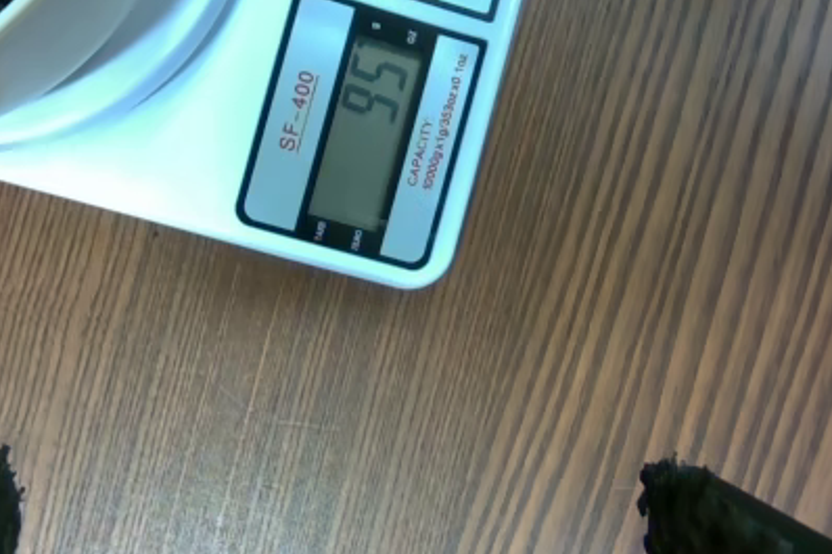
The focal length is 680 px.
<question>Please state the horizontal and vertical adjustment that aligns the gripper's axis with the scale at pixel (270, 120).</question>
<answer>2.1 centimetres to the left, then 2.4 centimetres up</answer>
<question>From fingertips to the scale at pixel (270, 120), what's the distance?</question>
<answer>approximately 11.7 centimetres</answer>
